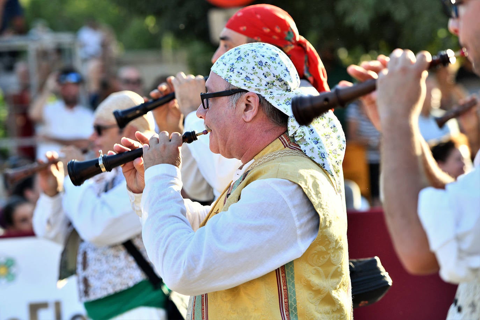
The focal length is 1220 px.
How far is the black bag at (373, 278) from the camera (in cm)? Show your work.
Edges: (368, 257), (368, 305)
True size ~ 22.5 cm
Size in the image = 305 - 257 = 48 px
Depth = focal length * true size / size in the image = 1220 * 22.5 / 48 = 571.9 cm
